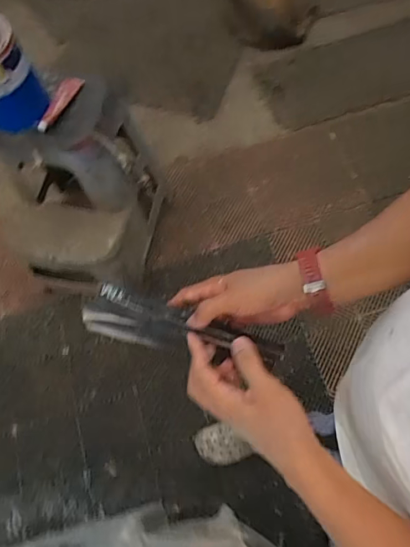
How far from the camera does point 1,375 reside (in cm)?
154.1

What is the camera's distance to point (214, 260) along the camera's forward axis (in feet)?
5.316

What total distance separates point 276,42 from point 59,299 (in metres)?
1.485

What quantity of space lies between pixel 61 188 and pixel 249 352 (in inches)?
55.87

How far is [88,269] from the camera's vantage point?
1.318 m

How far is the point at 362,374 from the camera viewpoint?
0.446m

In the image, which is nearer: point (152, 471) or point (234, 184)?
point (152, 471)

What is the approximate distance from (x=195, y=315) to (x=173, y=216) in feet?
3.964

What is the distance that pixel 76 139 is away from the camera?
112.7 cm

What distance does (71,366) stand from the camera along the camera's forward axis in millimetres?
1438

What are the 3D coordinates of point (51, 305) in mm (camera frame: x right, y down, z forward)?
(-566, 115, 1633)

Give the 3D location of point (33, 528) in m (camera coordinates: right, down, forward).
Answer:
(-0.507, 0.757, 1.319)

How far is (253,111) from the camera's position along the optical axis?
74.54 inches

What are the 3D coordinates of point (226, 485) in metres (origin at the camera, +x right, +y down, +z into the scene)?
(0.068, 0.646, 1.312)

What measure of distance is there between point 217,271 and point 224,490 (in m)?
0.743

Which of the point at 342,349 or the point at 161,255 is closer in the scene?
the point at 342,349

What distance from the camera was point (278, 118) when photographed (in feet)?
6.343

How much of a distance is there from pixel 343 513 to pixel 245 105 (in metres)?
1.796

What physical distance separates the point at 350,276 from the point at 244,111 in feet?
5.271

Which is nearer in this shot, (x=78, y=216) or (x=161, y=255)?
(x=78, y=216)

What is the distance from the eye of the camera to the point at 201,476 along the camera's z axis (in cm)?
131.9
